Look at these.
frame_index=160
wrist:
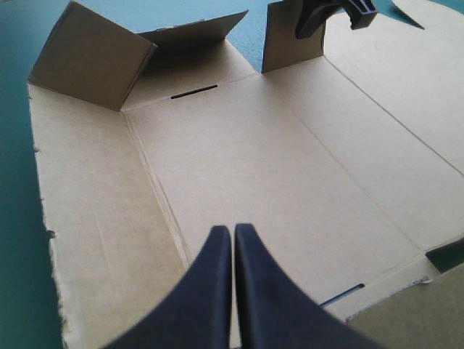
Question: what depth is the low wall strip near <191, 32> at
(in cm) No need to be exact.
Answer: Roughly 45cm

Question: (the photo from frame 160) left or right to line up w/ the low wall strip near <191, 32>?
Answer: Left

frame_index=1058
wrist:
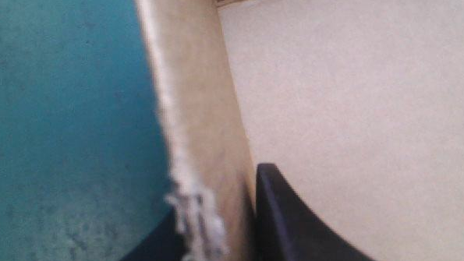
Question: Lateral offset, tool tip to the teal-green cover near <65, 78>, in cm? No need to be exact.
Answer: Left: 8cm

